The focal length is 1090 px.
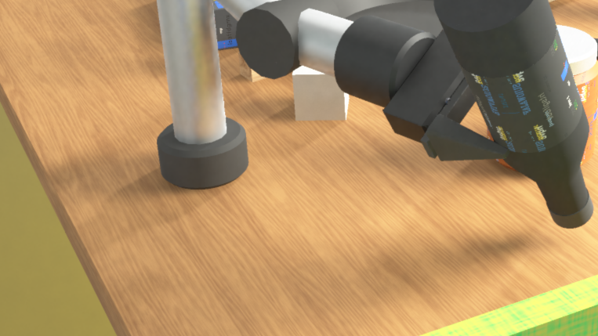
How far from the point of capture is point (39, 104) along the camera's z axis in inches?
40.81

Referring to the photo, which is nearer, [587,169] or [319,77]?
[587,169]

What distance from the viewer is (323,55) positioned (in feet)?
2.534

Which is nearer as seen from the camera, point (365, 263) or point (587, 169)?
point (365, 263)

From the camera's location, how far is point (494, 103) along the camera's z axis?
25.09 inches

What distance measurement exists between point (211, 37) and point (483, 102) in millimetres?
265

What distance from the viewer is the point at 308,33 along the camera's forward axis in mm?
781

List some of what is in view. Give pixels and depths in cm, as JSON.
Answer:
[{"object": "cube", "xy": [317, 96], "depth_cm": 95.7}, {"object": "bottle", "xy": [520, 77], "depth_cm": 61.3}]

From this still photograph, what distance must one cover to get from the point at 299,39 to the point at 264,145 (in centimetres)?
16.7

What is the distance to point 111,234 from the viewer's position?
0.821 metres

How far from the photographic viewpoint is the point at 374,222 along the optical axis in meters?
0.812

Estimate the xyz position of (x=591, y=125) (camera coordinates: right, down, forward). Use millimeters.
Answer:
(228, -33, 847)

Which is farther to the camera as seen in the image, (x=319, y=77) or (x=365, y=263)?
(x=319, y=77)

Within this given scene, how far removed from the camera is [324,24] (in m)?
0.778

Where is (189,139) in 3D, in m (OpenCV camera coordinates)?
(-0.087, -0.023, 0.864)

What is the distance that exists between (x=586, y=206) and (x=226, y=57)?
1.545 feet

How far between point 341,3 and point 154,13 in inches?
8.53

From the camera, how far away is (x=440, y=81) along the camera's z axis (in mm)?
715
